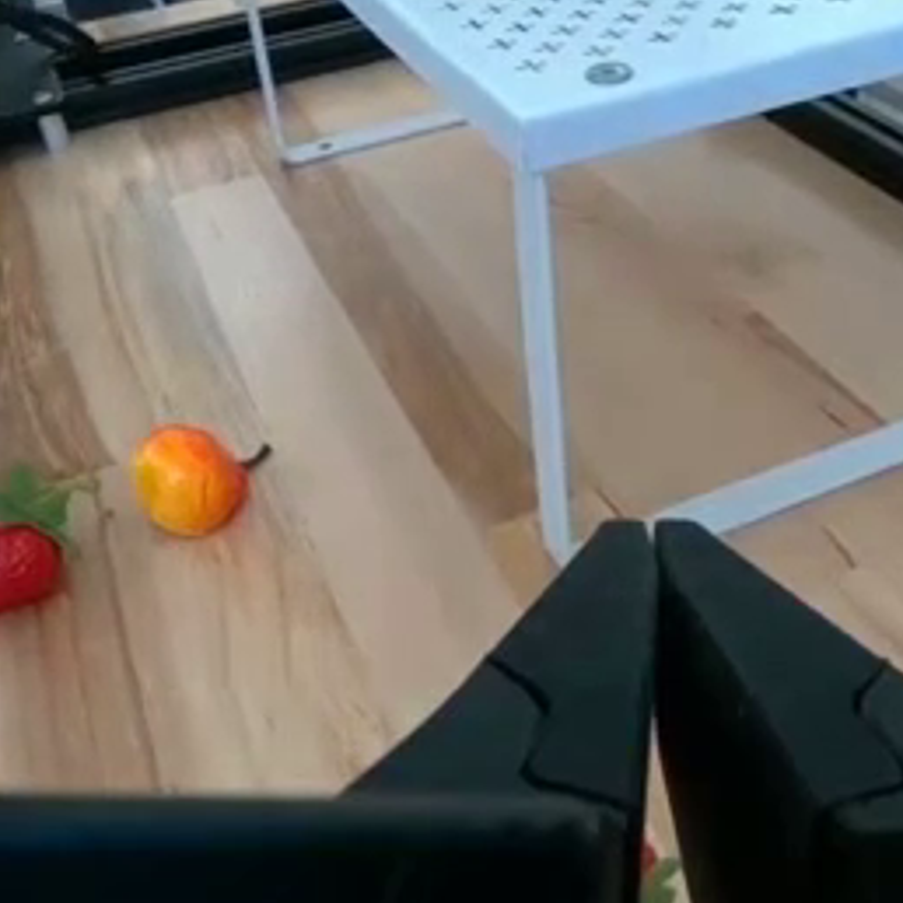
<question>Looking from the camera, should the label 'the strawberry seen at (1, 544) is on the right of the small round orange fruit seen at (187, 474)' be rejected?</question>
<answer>yes</answer>
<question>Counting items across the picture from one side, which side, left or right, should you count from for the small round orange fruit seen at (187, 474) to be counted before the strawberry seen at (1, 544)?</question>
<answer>right</answer>
